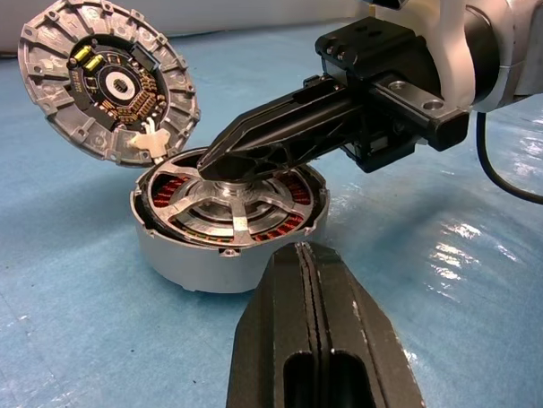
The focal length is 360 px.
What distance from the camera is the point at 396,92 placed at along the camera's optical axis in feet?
0.418

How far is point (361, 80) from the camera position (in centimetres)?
13.6

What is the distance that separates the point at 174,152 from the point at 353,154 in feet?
0.317

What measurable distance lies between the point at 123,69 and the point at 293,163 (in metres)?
0.111

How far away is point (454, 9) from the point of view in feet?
0.416

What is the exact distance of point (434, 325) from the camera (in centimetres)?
15.2

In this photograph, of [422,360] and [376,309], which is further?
[422,360]

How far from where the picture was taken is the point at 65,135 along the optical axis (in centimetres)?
15.7

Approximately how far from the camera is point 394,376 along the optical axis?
57mm

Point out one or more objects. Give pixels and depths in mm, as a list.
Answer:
- spoked rotor (236, 210): 151 mm
- motor housing (217, 259): 134 mm

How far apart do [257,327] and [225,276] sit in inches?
2.85

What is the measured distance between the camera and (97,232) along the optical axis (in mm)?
188

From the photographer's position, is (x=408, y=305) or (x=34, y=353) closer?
(x=34, y=353)

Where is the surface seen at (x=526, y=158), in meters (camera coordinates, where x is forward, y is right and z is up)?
(0.300, 0.220, 0.039)

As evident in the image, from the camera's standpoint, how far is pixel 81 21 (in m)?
0.171

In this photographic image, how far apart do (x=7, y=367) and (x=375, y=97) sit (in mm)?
169

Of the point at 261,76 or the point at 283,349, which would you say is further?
the point at 261,76

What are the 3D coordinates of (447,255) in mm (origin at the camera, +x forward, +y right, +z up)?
(191, 96, -28)
